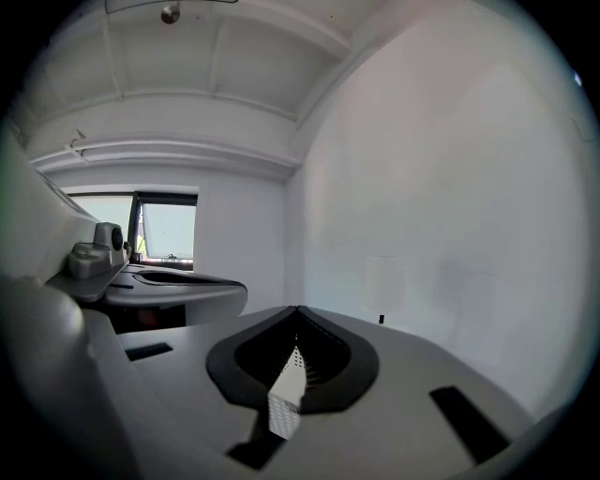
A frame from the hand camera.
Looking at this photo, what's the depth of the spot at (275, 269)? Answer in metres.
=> 1.75
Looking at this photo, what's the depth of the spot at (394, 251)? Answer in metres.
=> 0.60
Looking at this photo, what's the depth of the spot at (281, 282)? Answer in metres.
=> 1.77
